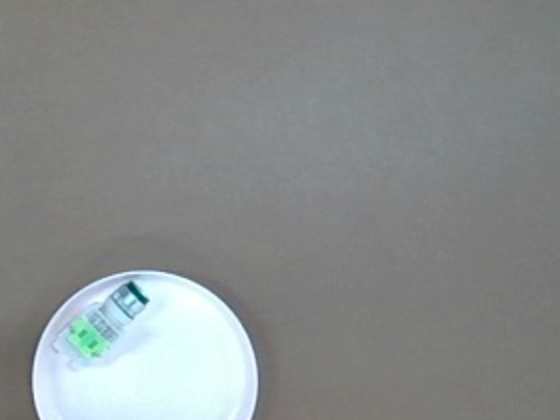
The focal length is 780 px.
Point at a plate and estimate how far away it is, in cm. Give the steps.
Position in the image: (157, 415)
Edge pixels: (33, 381), (257, 381)
Apparent size = 257 − 33 = 224 px
Physical size ≈ 18.5 cm
Distance from the camera = focal length × physical size ÷ apparent size = 780 × 18.5 ÷ 224 = 64.4 cm
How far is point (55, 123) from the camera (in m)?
0.628
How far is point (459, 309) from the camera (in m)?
0.649
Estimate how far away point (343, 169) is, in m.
0.634
